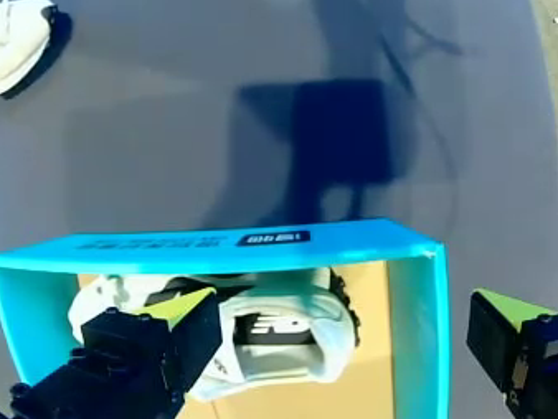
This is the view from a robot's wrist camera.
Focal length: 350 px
[INFO] nearer the camera, the spot at pixel (317, 322) or the spot at pixel (50, 137): the spot at pixel (317, 322)
[INFO] the spot at pixel (294, 279) camera depth: 302 millimetres
[INFO] depth at the spot at pixel (456, 291): 345 millimetres
[INFO] the spot at pixel (251, 18) depth from viewpoint: 334 millimetres
[INFO] the spot at pixel (299, 216) camera range: 348 millimetres
[INFO] the spot at pixel (456, 101) range from camera: 326 millimetres
